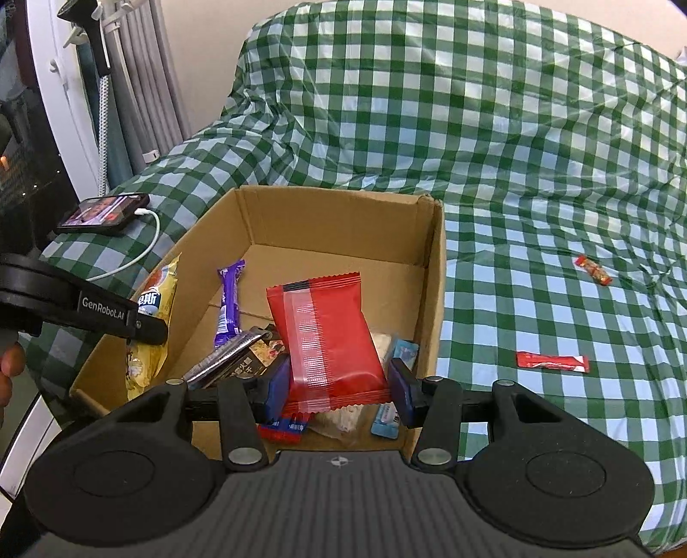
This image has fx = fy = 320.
Input: For this image, determine the depth of the red packet at pixel <331, 335>. [metres]
Output: 0.146 m
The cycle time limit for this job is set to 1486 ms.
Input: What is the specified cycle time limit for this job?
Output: 1486 ms
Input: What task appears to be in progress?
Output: Handling packaged snacks at a cardboard box
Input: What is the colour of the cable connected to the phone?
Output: White
Input: Based on this photo, what's the distance between the flat sachet at pixel <551, 362> and the small candy at pixel <594, 269> in metres?
Output: 0.214 m
Input: depth from camera for the spot at <508, 462>
[metres]
Output: 0.050 m
Input: Tell which is farther away: the small candy at pixel <594, 269> or the flat sachet at pixel <551, 362>.
Output: The small candy
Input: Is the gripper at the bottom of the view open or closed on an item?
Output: Closed on an item
